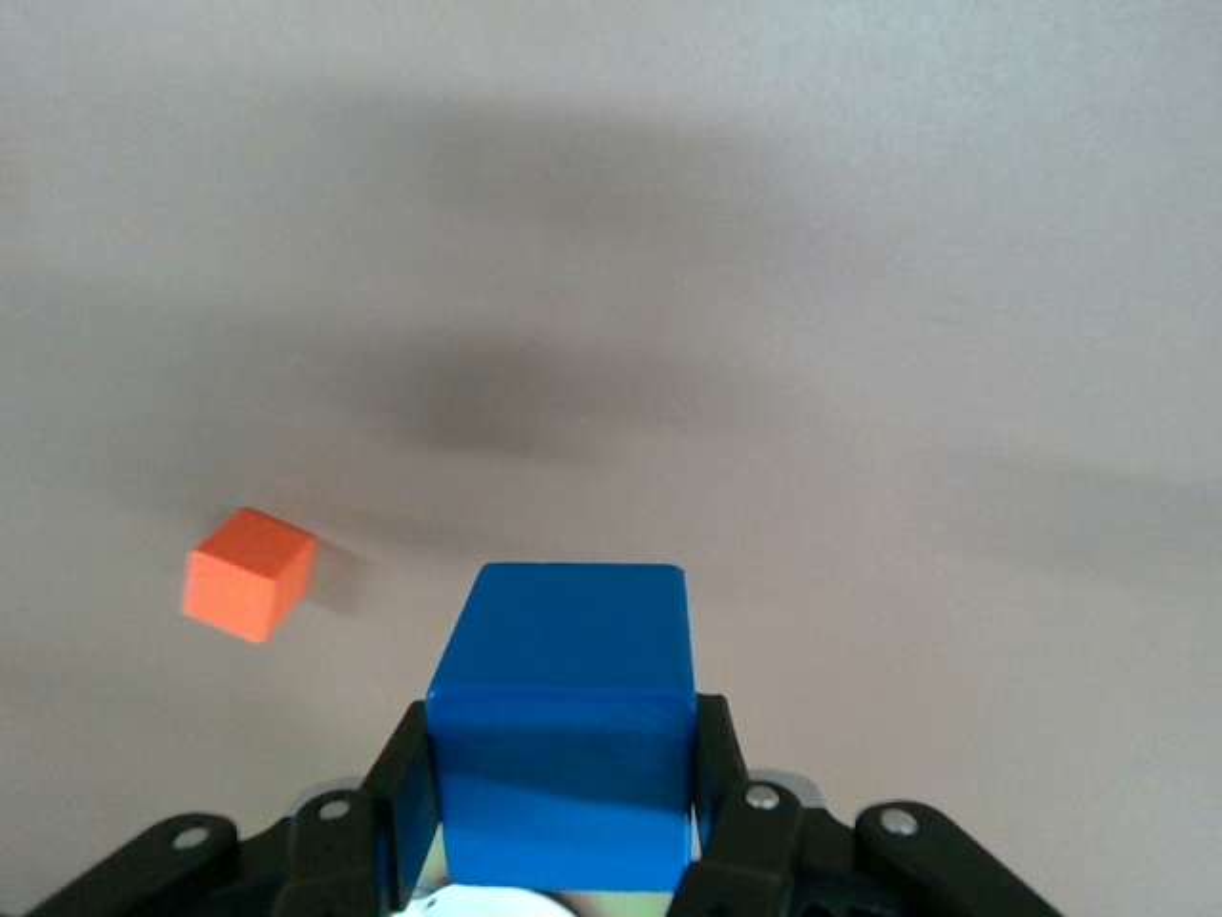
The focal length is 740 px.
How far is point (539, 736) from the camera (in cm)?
13.0
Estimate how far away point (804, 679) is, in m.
0.44
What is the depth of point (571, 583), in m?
0.16
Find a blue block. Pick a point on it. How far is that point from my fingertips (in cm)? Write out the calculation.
Where the fingertips would meet: pixel (567, 730), depth ≈ 16.4 cm
Blue block: pixel (558, 747), depth ≈ 13.1 cm
Forward = object depth - fingertip depth = 13.1 - 16.4 = -3.3 cm
Right of the fingertips ≈ 0.1 cm
Down from the fingertips ≈ -0.9 cm
Total distance = √(forward² + right² + down²) = √((-3.3)² + 0.1² + (-0.9)²) = 3.4 cm
